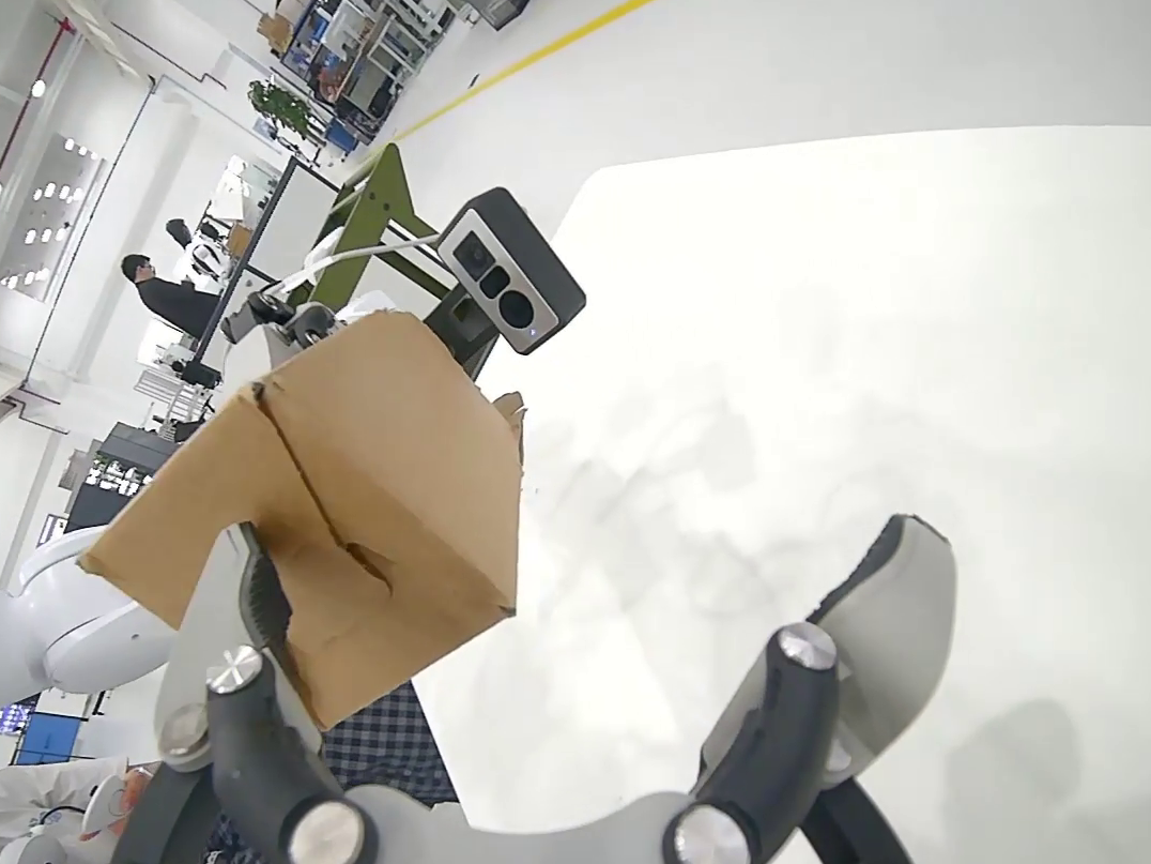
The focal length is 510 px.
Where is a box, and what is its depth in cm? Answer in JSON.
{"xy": [369, 464], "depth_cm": 12.0}
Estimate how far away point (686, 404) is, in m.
0.384
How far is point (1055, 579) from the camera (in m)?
0.198
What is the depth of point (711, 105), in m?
1.366
